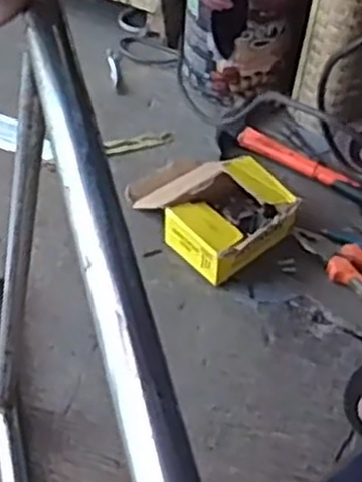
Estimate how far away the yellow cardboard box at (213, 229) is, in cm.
83.3
